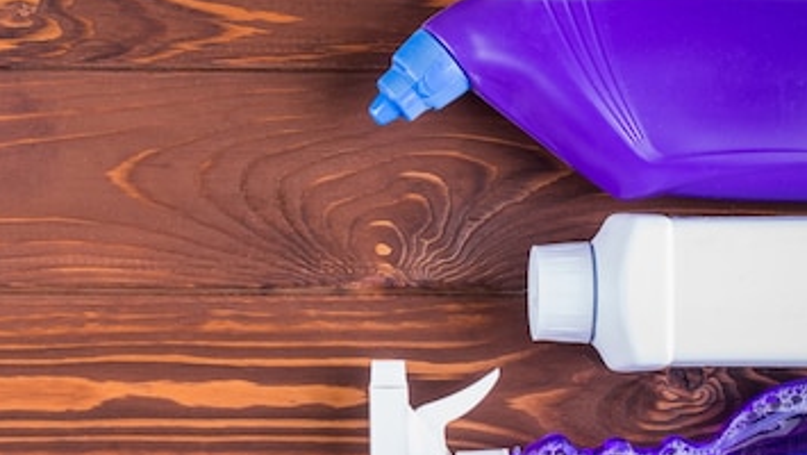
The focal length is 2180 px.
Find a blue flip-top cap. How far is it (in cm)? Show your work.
Location: (419, 80)
Endpoints: (373, 117), (451, 53)
Span in the image = sqrt((451 - 373)^2 + (117 - 53)^2) = 101 px
Actual span ≈ 4.3 cm
Distance = focal length * actual span / span in the image = 2180 * 4.3 / 101 = 92.8 cm
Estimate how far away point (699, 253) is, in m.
0.911
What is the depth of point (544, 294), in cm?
91.7
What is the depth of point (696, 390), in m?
0.943
